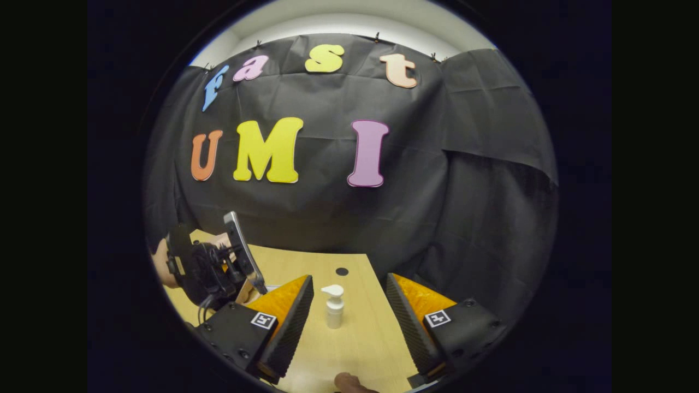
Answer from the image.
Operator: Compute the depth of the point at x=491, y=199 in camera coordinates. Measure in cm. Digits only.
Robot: 62.4
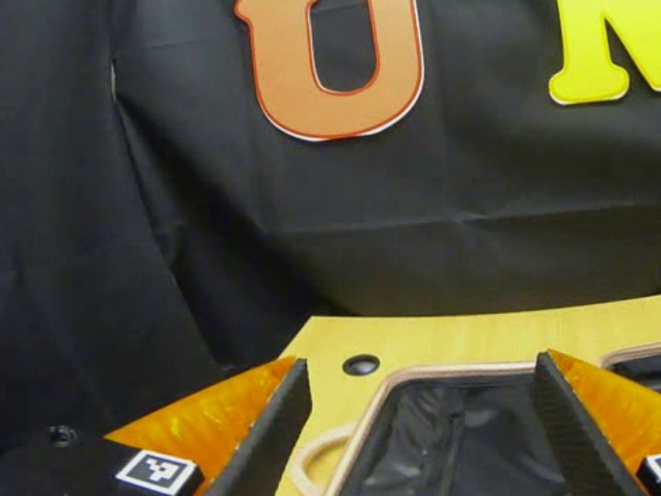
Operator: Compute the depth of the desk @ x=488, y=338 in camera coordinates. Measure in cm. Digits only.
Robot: 60.6
